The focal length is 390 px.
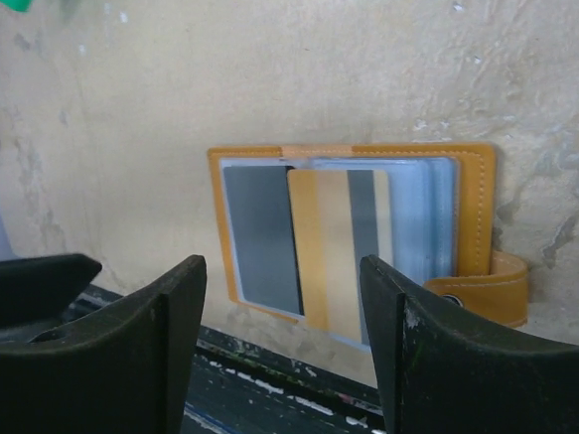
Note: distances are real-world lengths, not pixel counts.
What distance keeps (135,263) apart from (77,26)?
0.201 metres

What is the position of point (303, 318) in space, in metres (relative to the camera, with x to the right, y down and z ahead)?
(0.008, 0.057, 0.219)

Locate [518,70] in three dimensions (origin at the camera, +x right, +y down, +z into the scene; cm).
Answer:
(7.7, -5.0, 13.2)

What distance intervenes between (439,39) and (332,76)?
0.160 ft

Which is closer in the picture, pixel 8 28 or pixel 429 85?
pixel 429 85

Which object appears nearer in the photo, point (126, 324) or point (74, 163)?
point (126, 324)

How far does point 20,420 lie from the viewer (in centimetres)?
5.1

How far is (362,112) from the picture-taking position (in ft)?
0.564

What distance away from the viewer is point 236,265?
0.809 ft

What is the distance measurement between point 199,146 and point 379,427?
0.198 meters

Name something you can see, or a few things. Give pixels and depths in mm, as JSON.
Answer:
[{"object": "card holder", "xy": [468, 192], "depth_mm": 148}, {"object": "gold-tan card", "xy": [321, 252], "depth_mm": 193}, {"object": "dark grey card", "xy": [259, 237], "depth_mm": 224}]

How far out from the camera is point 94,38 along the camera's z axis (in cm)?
29.4

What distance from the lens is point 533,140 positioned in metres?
0.134

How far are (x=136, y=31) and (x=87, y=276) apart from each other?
173 millimetres

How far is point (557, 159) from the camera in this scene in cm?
13.1

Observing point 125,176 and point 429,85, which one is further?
point 125,176

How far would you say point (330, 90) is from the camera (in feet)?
0.588

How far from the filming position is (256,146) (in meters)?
0.216
